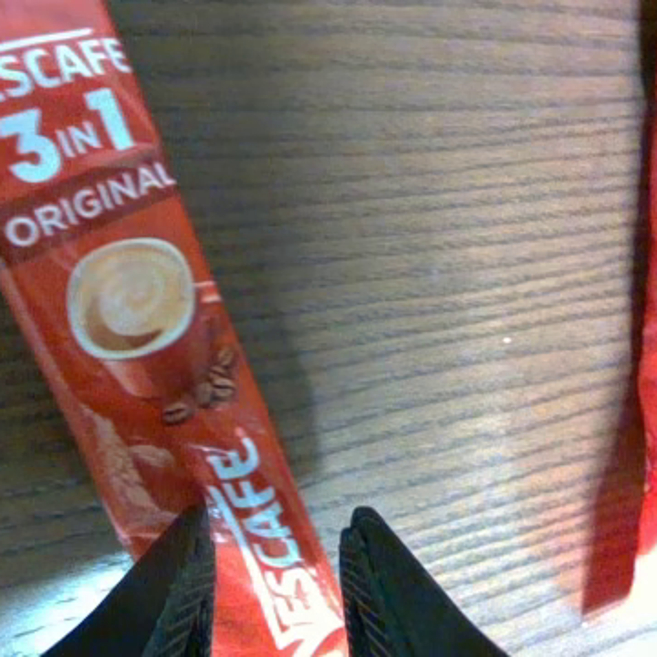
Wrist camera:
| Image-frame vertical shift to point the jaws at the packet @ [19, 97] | Up |
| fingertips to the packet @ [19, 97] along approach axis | 0.7 cm |
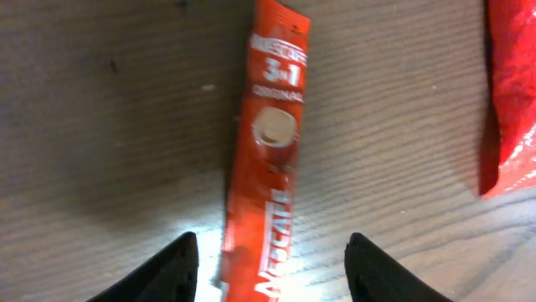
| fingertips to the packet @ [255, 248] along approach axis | 0.9 cm |
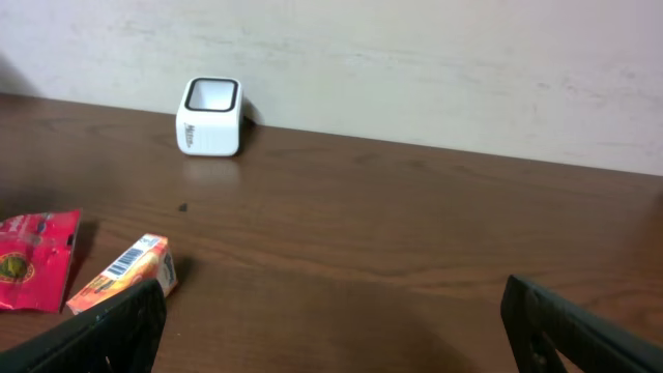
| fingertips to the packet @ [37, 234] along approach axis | 17.4 cm |
